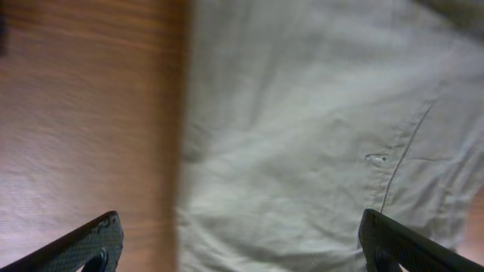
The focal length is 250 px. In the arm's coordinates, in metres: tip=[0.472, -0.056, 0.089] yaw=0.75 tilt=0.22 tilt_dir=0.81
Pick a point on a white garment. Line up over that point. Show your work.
White garment: at (335, 129)
Spot straight below the gripper: (212, 127)
Error right in the image: about 0.104 m
Error up in the image: about -0.010 m
Image right, in the arm's axes = (cos(yaw), sin(yaw)) = (cos(0.75), sin(0.75)) = (0.732, 0.682)
Image up, in the arm's axes = (-sin(yaw), cos(yaw)) = (-0.682, 0.732)
Move = error right * image right + error up * image up = 0.104 * (0.732, 0.682) + (-0.010) * (-0.682, 0.732) = (0.083, 0.064) m
New position = tip + move = (0.472, -0.056) + (0.083, 0.064) = (0.555, 0.008) m
Length of the move = sqrt(0.083^2 + 0.064^2) = 0.105 m
Lined up before the move (within 0.02 m)? 0.105 >= 0.02, so no
